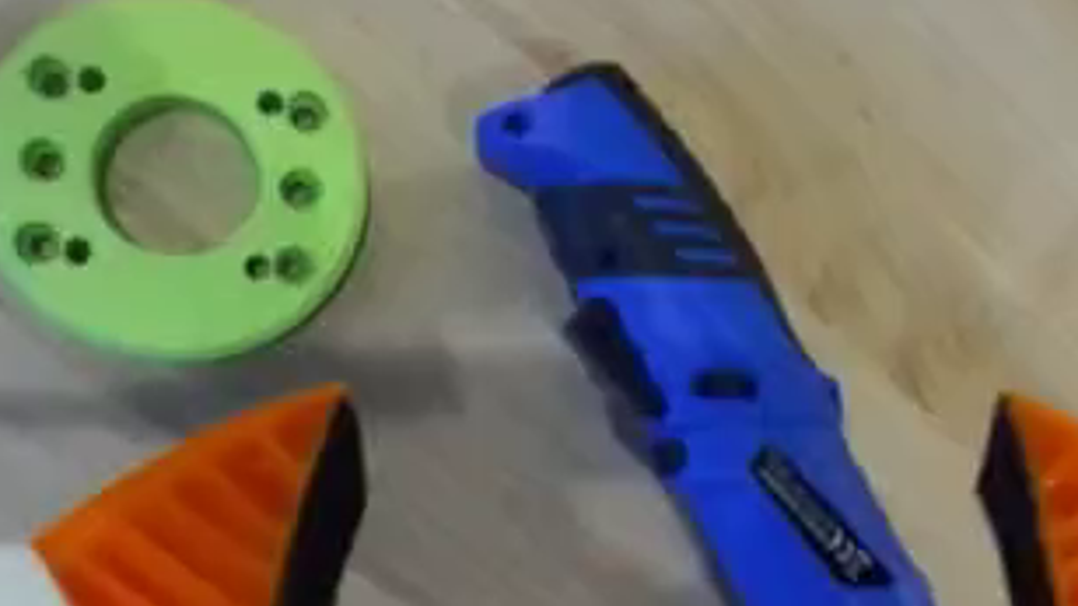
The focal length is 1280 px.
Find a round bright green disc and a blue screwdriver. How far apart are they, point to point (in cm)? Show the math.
Round bright green disc: at (166, 169), depth ≈ 31.9 cm
Blue screwdriver: at (722, 450), depth ≈ 32.1 cm
Offset across the image ≈ 15.5 cm
Depth offset = 32.1 - 31.9 = 0.2 cm
Straight-line distance = √(offset across the image² + depth offset²) = √(15.5² + 0.2²) = 15.5 cm
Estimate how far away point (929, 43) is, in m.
0.386
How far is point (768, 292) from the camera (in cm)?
33.4
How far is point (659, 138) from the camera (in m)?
0.327
